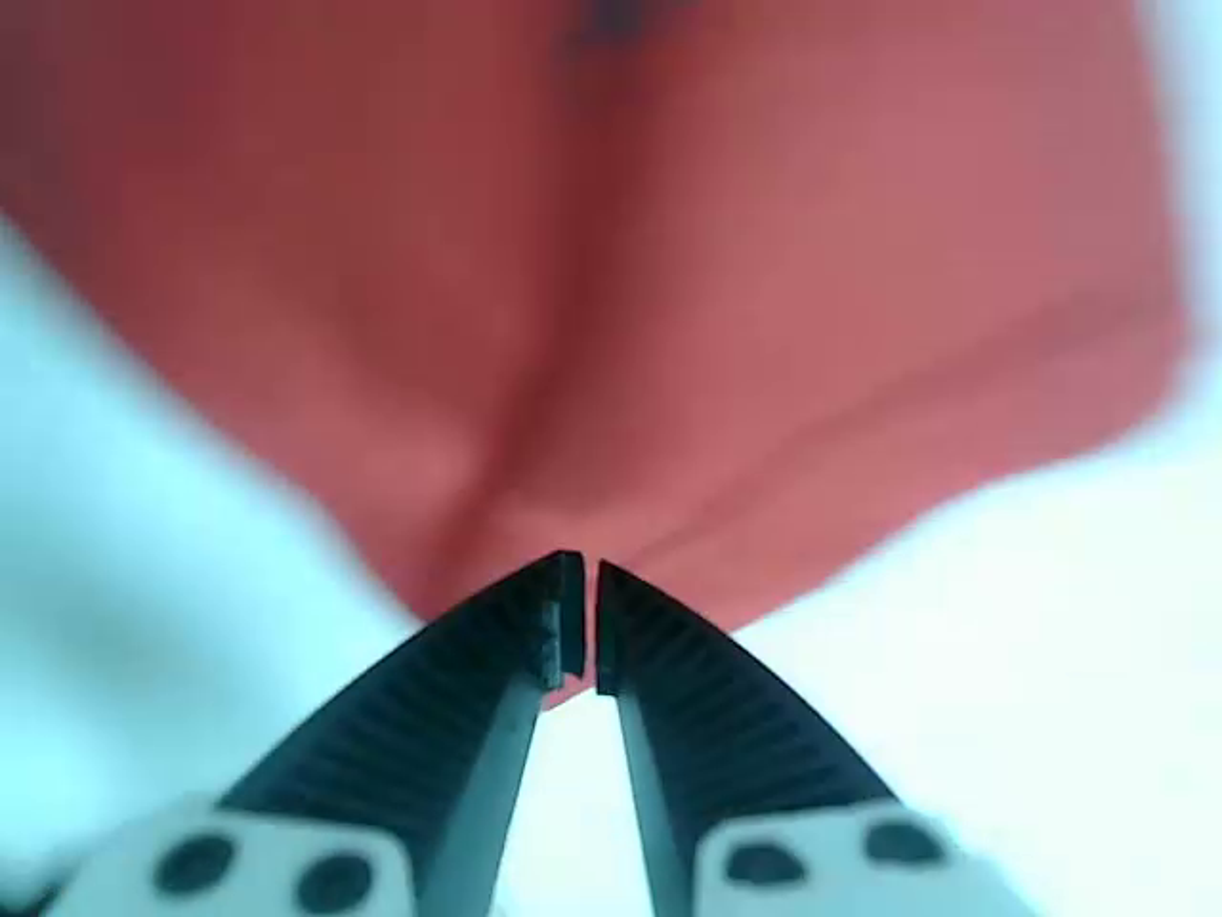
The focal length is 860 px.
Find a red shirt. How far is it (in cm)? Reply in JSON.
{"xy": [631, 287], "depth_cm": 15.6}
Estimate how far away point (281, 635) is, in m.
0.188
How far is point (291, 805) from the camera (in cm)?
8.1
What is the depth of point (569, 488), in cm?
17.2
